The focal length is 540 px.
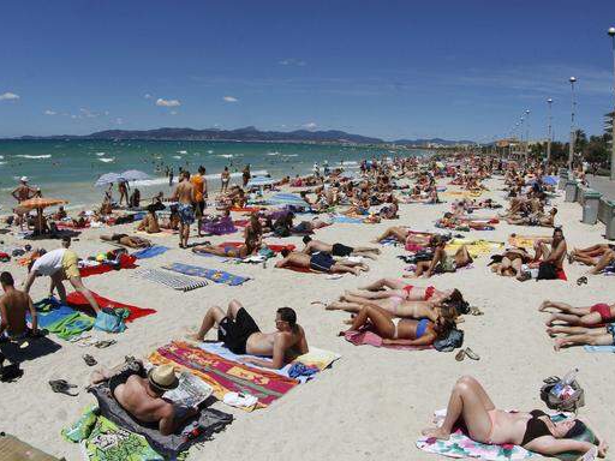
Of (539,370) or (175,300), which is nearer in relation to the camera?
(539,370)

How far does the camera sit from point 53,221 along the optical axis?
48.9 ft

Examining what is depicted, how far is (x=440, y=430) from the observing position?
14.5 ft

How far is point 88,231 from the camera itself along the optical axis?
13.9 metres

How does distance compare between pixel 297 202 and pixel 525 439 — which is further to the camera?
pixel 297 202

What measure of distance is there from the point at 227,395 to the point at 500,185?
25498mm

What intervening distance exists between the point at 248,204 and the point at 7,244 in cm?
878

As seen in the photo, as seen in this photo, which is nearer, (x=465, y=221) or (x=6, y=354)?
(x=6, y=354)

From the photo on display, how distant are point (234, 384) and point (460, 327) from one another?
3.14 meters

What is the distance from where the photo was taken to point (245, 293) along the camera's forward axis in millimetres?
8463

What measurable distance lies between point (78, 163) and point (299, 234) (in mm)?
43772

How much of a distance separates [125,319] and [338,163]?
57134 mm

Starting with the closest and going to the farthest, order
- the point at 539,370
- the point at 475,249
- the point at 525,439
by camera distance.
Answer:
the point at 525,439 < the point at 539,370 < the point at 475,249

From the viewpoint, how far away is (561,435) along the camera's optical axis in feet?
13.8

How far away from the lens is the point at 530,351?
6.15 m

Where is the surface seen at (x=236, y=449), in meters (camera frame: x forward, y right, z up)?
(4.31, -0.58, -1.76)

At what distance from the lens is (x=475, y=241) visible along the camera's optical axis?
11.9 m

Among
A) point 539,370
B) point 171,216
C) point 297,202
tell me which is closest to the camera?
point 539,370

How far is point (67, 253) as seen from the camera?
280 inches

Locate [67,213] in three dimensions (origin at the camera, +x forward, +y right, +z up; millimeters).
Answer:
(18454, -8365, 608)

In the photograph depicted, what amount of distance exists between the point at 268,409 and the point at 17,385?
2.58 meters

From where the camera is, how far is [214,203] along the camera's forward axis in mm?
20945

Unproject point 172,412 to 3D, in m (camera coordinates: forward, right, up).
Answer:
(4.30, -1.09, -1.47)
